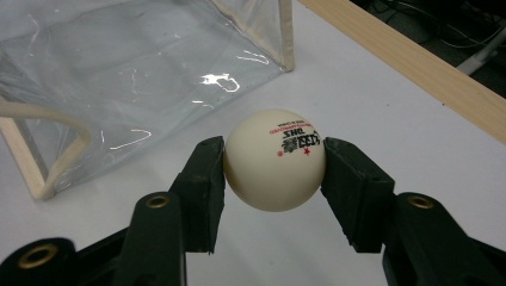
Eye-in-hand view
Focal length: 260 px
(1) Would you mind estimating how wide the ping-pong ball is?
A: 3.3 cm B: 0.8 cm C: 1.7 cm D: 0.4 cm
Solution: A
(2) Need depth of the ping-pong ball from the camera.
A: 7.7 cm B: 1.7 cm C: 0.8 cm D: 3.6 cm
Solution: A
